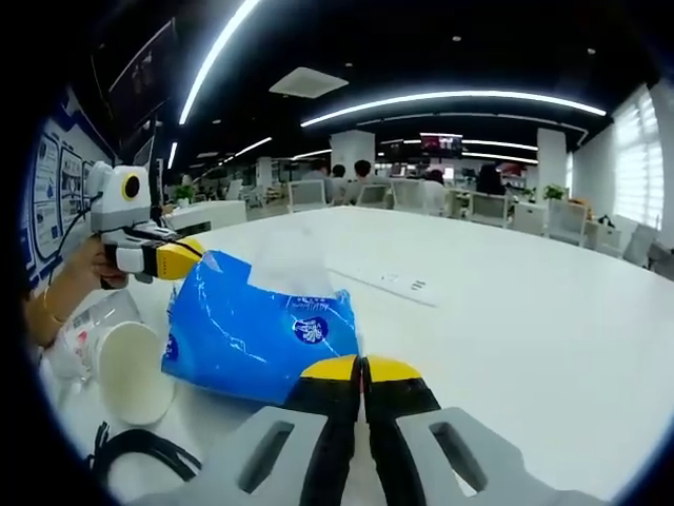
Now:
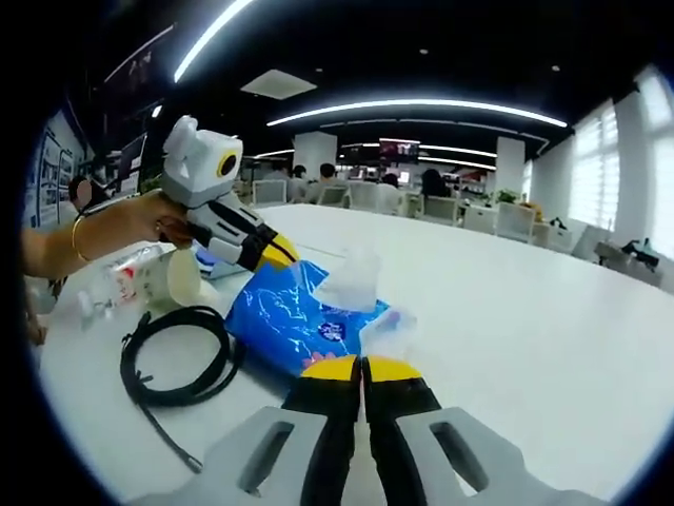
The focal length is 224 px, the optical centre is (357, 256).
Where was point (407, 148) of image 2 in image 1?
[449, 142]
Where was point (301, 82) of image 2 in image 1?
[332, 79]
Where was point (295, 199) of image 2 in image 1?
[335, 200]
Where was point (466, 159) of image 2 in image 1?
[508, 153]
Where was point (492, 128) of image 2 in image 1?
[531, 119]
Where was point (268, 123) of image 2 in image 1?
[301, 124]
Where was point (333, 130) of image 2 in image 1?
[370, 127]
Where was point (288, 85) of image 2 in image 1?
[319, 83]
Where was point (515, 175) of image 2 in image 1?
[558, 169]
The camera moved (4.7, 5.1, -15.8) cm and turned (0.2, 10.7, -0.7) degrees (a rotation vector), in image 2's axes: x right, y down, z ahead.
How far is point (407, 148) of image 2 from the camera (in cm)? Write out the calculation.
Match in image 1: (449, 142)
Lens distortion: too large to triangulate
Depth by eye ≈ 299.8 cm
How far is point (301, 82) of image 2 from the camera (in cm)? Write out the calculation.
Match in image 1: (332, 79)
Lens distortion: too large to triangulate
Depth by eye ≈ 263.1 cm
